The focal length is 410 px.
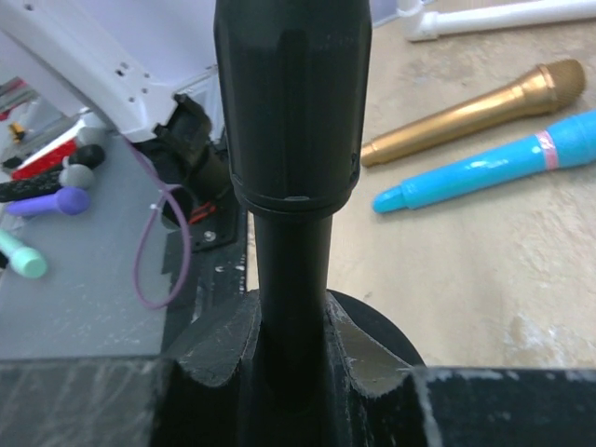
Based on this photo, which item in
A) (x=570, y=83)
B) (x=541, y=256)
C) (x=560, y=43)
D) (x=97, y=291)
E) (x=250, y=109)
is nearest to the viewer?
(x=250, y=109)

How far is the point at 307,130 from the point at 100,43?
1.351 feet

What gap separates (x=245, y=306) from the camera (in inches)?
4.50

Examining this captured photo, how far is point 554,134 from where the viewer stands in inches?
14.12

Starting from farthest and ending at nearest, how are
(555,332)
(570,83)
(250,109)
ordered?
1. (570,83)
2. (555,332)
3. (250,109)

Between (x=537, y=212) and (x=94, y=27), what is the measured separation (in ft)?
1.50

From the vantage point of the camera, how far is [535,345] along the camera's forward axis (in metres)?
0.32

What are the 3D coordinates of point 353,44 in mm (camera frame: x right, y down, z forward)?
(9, -28, 64)

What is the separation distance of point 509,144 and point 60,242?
68.5cm

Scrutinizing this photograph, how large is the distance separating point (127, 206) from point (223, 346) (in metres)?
0.63

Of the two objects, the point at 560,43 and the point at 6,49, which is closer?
the point at 560,43

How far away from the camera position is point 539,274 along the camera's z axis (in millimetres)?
343

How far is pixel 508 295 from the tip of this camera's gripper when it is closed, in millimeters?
271

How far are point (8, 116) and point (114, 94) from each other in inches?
47.81

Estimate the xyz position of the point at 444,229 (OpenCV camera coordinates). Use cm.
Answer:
(14.7, 0.6, 40.3)

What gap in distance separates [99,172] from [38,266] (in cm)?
20.1

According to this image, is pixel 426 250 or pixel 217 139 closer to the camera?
pixel 426 250

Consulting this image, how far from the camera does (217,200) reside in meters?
0.55

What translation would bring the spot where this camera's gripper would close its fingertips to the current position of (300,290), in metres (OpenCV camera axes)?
(0.002, -0.012, -0.051)

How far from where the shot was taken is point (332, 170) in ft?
0.25

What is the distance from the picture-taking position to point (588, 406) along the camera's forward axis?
1.23 inches

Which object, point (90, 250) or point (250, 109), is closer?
point (250, 109)

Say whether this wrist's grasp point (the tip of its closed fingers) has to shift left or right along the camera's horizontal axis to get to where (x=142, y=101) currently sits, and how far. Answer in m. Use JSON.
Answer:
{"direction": "left", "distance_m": 0.163}

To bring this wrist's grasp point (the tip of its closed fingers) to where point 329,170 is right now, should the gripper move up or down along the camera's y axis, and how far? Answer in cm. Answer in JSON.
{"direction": "up", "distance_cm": 3.8}

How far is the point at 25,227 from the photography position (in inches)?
30.06

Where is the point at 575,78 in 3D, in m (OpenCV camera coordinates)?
(0.266, -0.138, 0.383)

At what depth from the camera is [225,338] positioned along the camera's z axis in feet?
0.30
